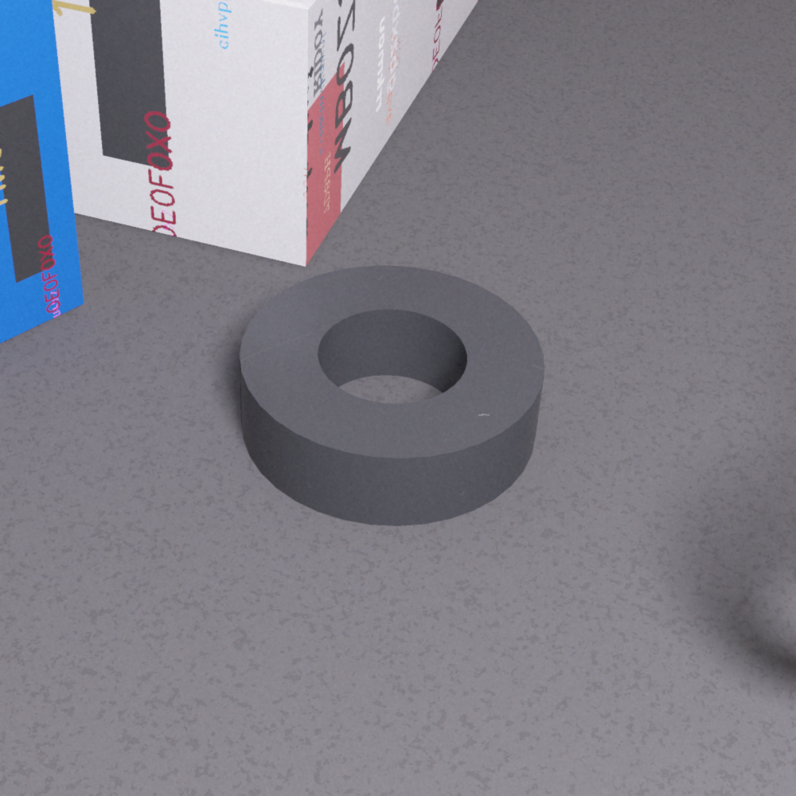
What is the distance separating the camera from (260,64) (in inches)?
14.02

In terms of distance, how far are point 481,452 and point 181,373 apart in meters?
0.08

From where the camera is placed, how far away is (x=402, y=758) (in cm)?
27.8

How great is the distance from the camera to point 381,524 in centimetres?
32.2

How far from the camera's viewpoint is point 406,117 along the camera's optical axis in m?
0.45

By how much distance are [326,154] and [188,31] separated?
0.153ft

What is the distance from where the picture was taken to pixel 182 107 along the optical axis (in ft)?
1.22

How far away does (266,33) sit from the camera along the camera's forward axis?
351 millimetres

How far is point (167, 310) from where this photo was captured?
37.4cm

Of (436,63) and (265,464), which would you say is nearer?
(265,464)

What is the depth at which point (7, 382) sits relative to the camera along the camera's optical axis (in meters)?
0.35

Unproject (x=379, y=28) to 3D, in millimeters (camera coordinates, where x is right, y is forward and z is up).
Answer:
(-5, 401, 95)

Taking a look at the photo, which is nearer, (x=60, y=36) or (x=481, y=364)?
(x=481, y=364)

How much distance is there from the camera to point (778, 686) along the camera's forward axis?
0.29 meters

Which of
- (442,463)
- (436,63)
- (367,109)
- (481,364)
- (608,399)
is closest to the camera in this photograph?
(442,463)

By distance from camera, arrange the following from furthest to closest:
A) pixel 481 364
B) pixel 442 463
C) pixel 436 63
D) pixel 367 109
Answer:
pixel 436 63 → pixel 367 109 → pixel 481 364 → pixel 442 463

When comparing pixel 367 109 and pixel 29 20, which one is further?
pixel 367 109

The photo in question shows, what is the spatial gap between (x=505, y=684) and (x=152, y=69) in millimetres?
169

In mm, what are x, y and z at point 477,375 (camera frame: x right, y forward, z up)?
(17, 331, 5)

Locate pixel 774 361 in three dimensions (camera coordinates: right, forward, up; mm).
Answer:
(89, 369, 9)

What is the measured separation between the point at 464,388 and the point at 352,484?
3.2 centimetres

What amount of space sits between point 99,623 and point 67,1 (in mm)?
150

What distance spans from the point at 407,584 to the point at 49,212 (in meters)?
0.12
